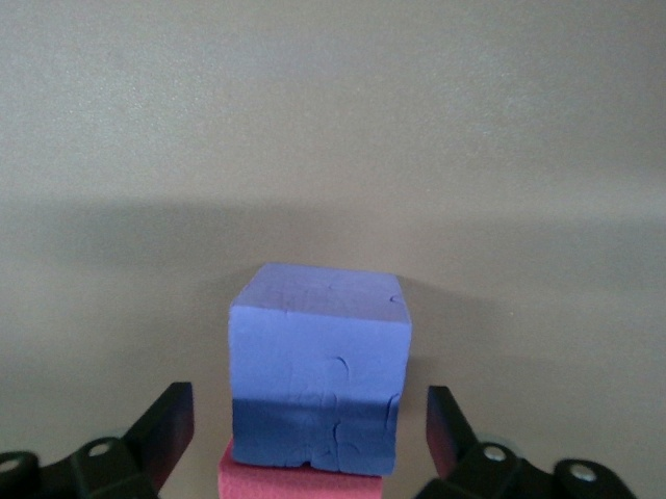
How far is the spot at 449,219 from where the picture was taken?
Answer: Roughly 0.173 metres.
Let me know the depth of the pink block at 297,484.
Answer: The camera is 0.140 metres from the pink block at 297,484.
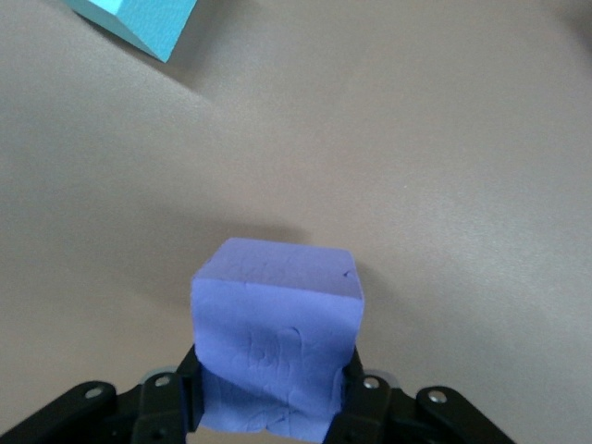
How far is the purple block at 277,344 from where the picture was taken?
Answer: Roughly 0.120 metres.
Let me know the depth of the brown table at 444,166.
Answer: The camera is 0.207 metres from the brown table at 444,166.
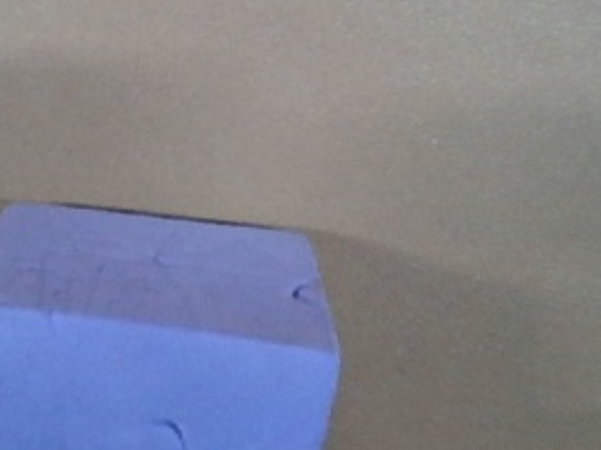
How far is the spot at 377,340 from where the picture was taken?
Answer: Roughly 0.191 metres.
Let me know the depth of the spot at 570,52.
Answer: The camera is 0.177 metres from the spot at 570,52.
